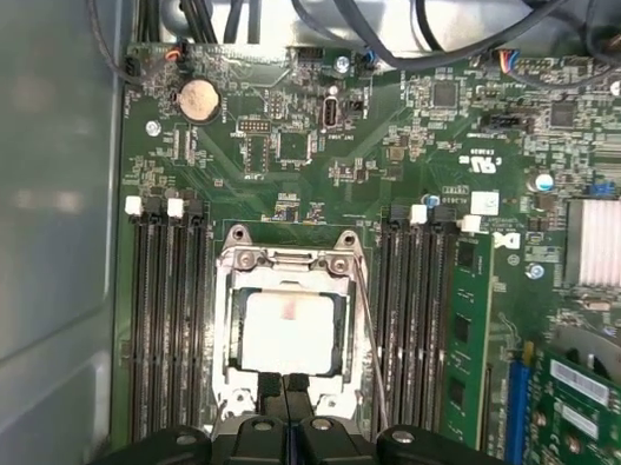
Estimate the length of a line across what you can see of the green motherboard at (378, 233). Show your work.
Actual span: about 18.3 cm
Opposite edges: (373, 433), (383, 71)
Span in the image = sqrt((383 - 373)^2 + (433 - 71)^2) = 362 px
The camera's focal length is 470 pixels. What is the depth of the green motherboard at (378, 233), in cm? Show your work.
Depth = focal length * actual span / span in the image = 470 * 18.3 / 362 = 23.8 cm
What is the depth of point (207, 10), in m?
0.253
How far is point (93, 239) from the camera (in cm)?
21.8
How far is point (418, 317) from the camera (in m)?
0.231
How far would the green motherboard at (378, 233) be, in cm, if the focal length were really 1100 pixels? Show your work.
Depth = focal length * actual span / span in the image = 1100 * 18.3 / 362 = 55.6 cm
